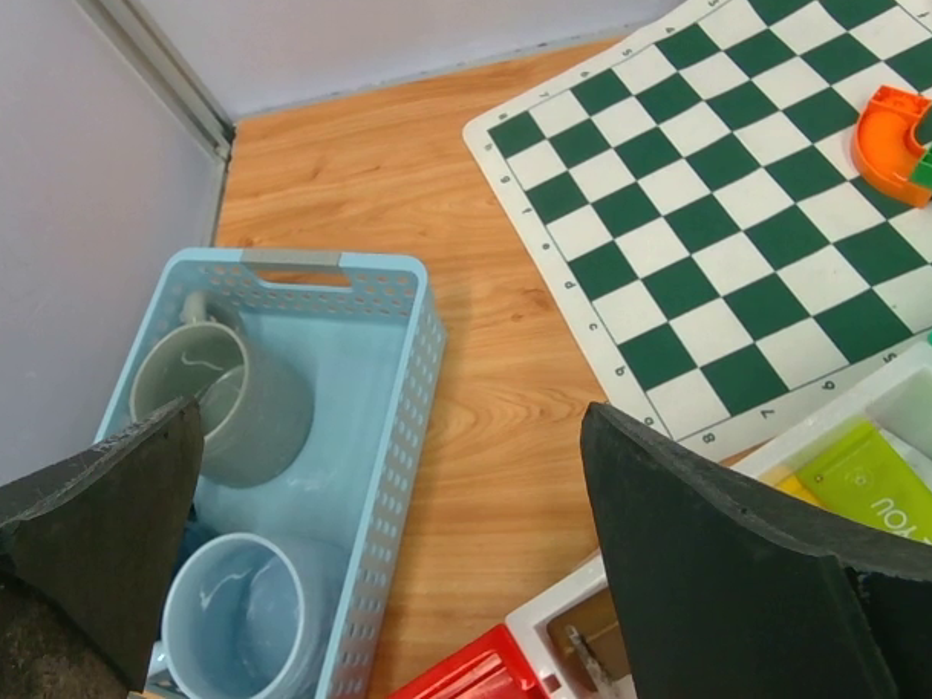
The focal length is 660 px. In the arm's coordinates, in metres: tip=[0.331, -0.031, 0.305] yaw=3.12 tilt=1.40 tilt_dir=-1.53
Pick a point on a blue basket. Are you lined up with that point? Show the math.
Blue basket: at (355, 332)
Spot straight below the gripper: (556, 591)
Gap right in the image ~ -0.129 m
Gap up in the image ~ 0.189 m
Image right, in the arm's axes = (cos(yaw), sin(yaw)) = (cos(3.12), sin(3.12)) = (-1.000, 0.022)
Image up, in the arm's axes = (-sin(yaw), cos(yaw)) = (-0.022, -1.000)
Move = gap right * image right + gap up * image up = -0.129 * (-1.000, 0.022) + 0.189 * (-0.022, -1.000) = (0.125, -0.192) m
Goal = tip + move = (0.331, -0.031) + (0.125, -0.192) = (0.456, -0.223) m
Distance to move = sqrt(0.125**2 + (-0.192)**2) = 0.229 m
Lined up (within 0.02 m)? 0.229 >= 0.02, so no
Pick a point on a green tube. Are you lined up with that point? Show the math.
Green tube: at (860, 481)
Spot straight below the gripper: (556, 591)
Gap right in the image ~ 0.163 m
Gap up in the image ~ 0.043 m
Image right, in the arm's axes = (cos(yaw), sin(yaw)) = (cos(3.12), sin(3.12)) = (-1.000, 0.022)
Image up, in the arm's axes = (-sin(yaw), cos(yaw)) = (-0.022, -1.000)
Move = gap right * image right + gap up * image up = 0.163 * (-1.000, 0.022) + 0.043 * (-0.022, -1.000) = (-0.164, -0.039) m
Goal = tip + move = (0.331, -0.031) + (-0.164, -0.039) = (0.167, -0.070) m
Distance to move = sqrt((-0.164)**2 + (-0.039)**2) = 0.169 m
Lined up (within 0.02 m)? 0.169 >= 0.02, so no
